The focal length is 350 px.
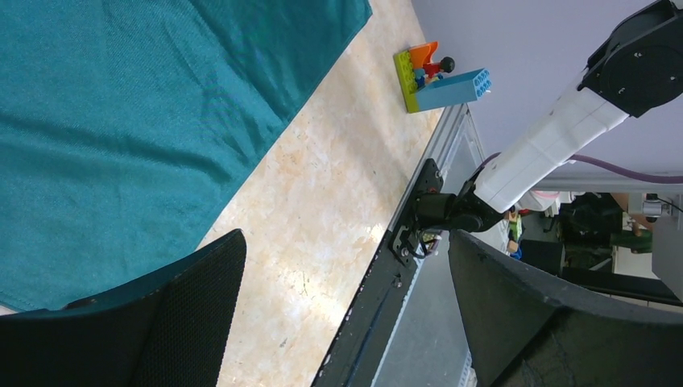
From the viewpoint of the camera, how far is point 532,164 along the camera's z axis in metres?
0.42

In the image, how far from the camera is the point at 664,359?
0.164ft

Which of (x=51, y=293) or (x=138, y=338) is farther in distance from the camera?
(x=51, y=293)

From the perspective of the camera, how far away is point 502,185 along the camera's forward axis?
0.46m

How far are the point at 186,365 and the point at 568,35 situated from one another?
0.72 meters

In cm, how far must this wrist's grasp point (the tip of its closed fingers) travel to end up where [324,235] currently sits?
29.4

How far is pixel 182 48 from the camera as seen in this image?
29.6 cm

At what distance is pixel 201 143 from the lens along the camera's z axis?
1.021 feet

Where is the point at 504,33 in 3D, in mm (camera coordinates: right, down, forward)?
(287, -292, 630)

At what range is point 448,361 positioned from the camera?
2.426 feet

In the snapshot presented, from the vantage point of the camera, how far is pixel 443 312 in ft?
2.34

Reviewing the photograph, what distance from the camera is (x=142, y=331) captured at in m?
0.07

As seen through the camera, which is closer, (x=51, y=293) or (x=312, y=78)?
(x=51, y=293)

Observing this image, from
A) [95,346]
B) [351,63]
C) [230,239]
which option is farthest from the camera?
[351,63]

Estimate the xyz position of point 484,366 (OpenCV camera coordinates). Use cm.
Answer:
(4.4, 5.5, 11.0)

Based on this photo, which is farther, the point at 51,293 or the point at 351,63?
the point at 351,63

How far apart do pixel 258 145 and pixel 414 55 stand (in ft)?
1.11

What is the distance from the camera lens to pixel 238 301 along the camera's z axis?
34.7cm

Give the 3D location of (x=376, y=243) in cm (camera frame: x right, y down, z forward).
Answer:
(4.4, 7.6, 52.9)

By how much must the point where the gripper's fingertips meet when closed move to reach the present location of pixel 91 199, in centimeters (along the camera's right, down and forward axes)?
(-18.5, -1.5, 10.0)

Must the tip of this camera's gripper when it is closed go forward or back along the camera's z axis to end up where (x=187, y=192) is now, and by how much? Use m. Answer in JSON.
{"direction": "forward", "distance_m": 0.152}

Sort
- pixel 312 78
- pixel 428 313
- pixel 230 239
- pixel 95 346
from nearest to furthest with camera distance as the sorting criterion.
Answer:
pixel 95 346
pixel 230 239
pixel 312 78
pixel 428 313

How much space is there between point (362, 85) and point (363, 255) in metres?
0.24

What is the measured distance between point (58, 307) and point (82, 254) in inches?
1.47

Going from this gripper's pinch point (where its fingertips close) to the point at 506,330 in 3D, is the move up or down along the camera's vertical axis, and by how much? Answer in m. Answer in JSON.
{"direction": "down", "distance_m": 0.018}

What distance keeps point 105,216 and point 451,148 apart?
0.62 m

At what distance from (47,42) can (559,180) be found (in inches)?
36.59
